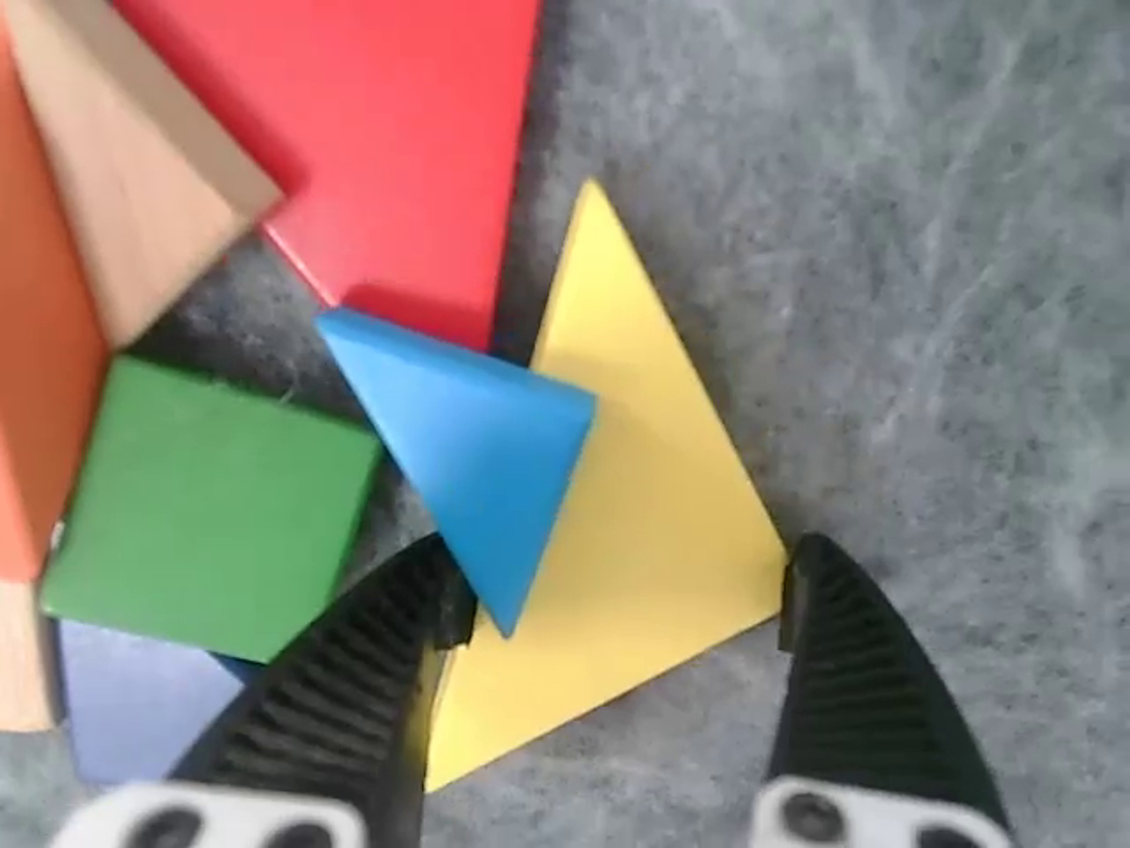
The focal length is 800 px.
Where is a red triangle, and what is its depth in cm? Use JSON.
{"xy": [382, 135], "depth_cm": 9.6}
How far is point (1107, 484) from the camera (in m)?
0.117
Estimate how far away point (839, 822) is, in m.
0.072
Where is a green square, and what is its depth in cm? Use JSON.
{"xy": [209, 507], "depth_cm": 11.0}
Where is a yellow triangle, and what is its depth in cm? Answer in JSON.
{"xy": [618, 530], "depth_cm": 11.3}
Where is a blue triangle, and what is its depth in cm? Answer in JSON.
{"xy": [475, 444], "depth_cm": 10.0}
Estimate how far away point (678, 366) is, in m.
0.105
